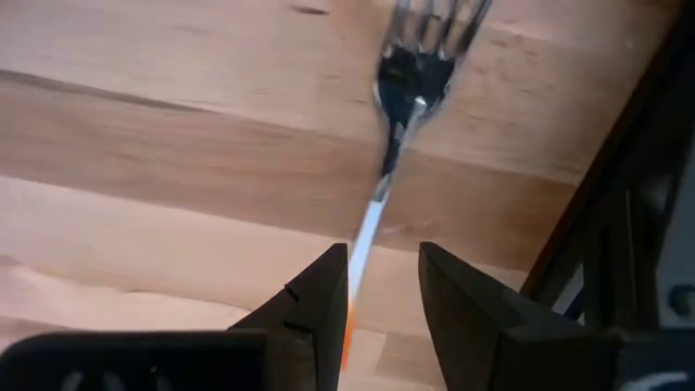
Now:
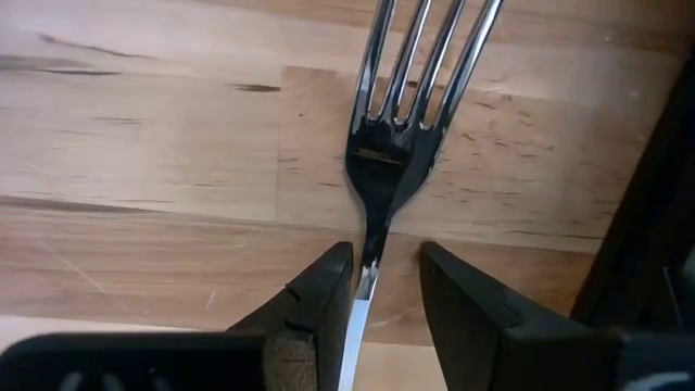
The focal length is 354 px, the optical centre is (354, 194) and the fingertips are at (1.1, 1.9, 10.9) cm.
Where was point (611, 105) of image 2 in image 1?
[606, 53]
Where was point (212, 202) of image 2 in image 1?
[263, 109]
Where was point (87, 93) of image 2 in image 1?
[174, 5]
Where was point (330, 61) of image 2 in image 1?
out of view
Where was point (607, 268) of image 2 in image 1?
[584, 199]
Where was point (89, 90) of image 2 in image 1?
[176, 3]
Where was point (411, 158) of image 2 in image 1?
[430, 84]
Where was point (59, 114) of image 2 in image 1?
[149, 22]
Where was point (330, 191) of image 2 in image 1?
[360, 107]
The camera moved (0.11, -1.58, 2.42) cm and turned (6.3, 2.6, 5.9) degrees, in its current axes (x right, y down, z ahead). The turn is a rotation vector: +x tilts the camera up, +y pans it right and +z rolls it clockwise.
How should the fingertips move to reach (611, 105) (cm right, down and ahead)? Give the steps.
In image 1: (606, 53)
Lens distortion: small
Corrected for the turn = (606, 53) rotated by (-6.3, -2.6, -5.9) degrees = (561, 77)
Parallax in x = 561 - 611 = -50 px
Pixels from centre = 561 - 354 = 207 px
Depth = (focal length × move right - pixels from centre × move ahead) / parallax = (354 × 0.11 - 207 × 2.42) / (-50) = (38.94 - 500.94) / (-50) = -462 / (-50) = 9.2 cm
Right of the camera = (x - centre x) × depth / focal length = (611 - 354) × 9.2 / 354 = 6.7 cm
Down from the camera = (y - centre y) × depth / focal length = (105 - 194) × 9.2 / 354 = -2.3 cm
Offset = (right, down, depth) - fingertips = (6.7, -2.3, 9.2) - (1.1, 1.9, 10.9) = (5.6, -4.2, -1.7) cm
Between the fingers? no
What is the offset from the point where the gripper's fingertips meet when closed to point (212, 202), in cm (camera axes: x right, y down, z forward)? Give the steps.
In image 1: (263, 109)
Lens distortion: small
Corrected for the turn = (263, 109) rotated by (-6.3, -2.6, -5.9) degrees = (241, 159)
Parallax in y = 159 - 202 = -43 px
Pixels from centre = 159 - 194 = -35 px
Depth = (focal length × move down - pixels from centre × move ahead) / parallax = (354 × (-1.58) - (-35) × 2.42) / (-43) = (-559.32 - (-84.7)) / (-43) = -474.62 / (-43) = 11.0 cm
Right of the camera = (x - centre x) × depth / focal length = (212 - 354) × 11.0 / 354 = -4.4 cm
Down from the camera = (y - centre y) × depth / focal length = (202 - 194) × 11.0 / 354 = 0.2 cm
Offset = (right, down, depth) - fingertips = (-4.4, 0.2, 11.0) - (1.1, 1.9, 10.9) = (-5.5, -1.7, 0.1) cm
Between the fingers? no
